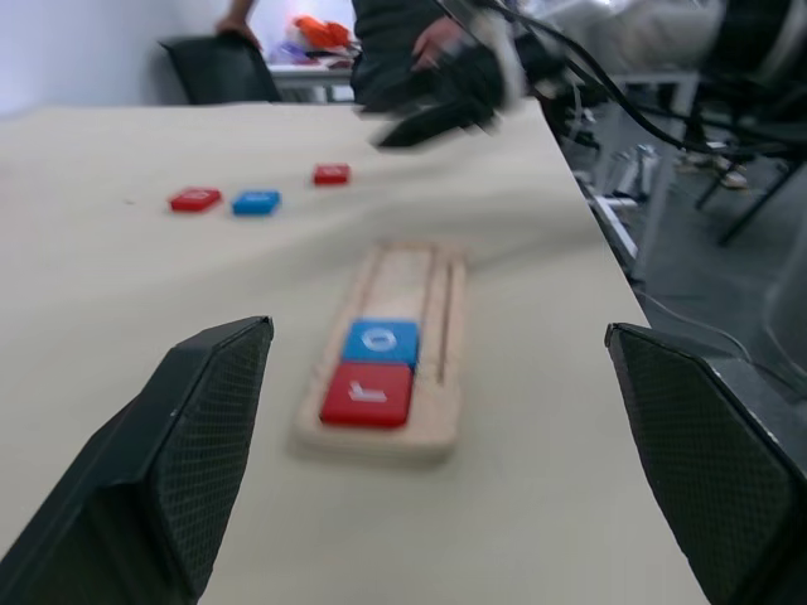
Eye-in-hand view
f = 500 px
Is the red block at [368, 396] small enough across to fit between gripper fingers set to 0.07 m? Return JSON.
=> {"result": true}
Considering the location of the blue block at [376, 340], what displacement along the camera's left/right, up/down and forward/back would the red block at [368, 396] need to reach it? Give it in m. Positive means right and down and forward. Return JSON.
=> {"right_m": 0.001, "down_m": -0.018, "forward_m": 0.028}
